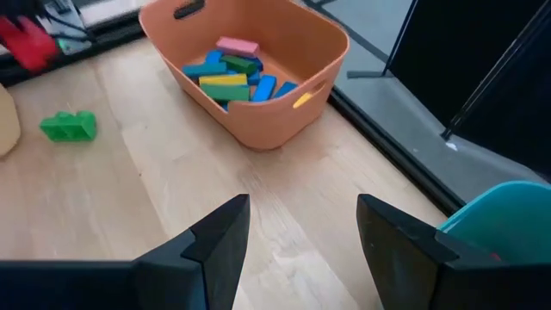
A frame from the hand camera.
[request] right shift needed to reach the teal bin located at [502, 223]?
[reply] yes
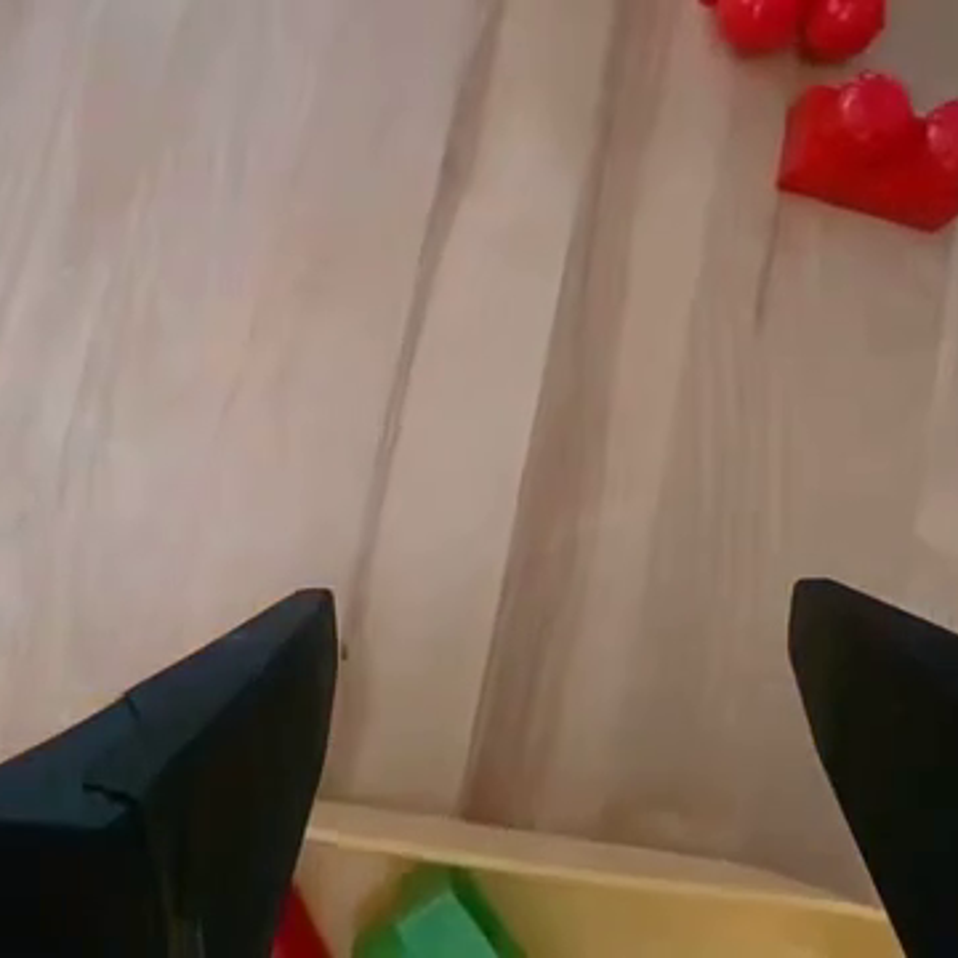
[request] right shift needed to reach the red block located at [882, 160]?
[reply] yes
